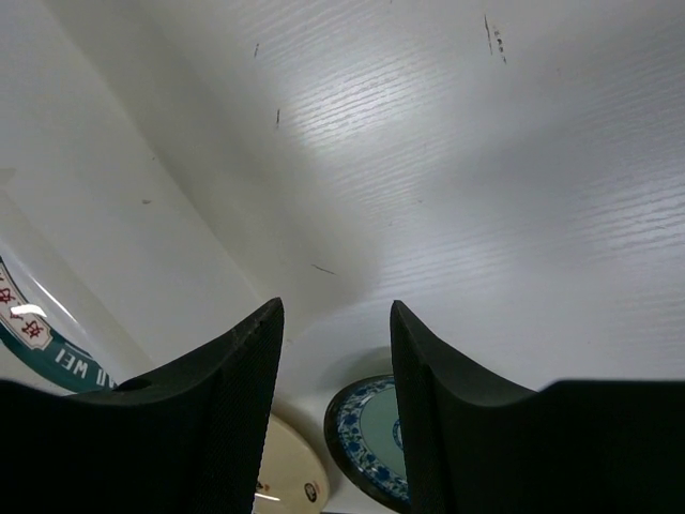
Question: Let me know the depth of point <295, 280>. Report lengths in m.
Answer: about 0.28 m

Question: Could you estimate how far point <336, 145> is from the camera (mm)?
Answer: about 229 mm

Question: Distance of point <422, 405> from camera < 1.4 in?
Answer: nope

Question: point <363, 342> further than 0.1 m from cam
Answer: yep

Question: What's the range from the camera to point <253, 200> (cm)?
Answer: about 26 cm

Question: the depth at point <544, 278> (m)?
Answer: about 0.22 m

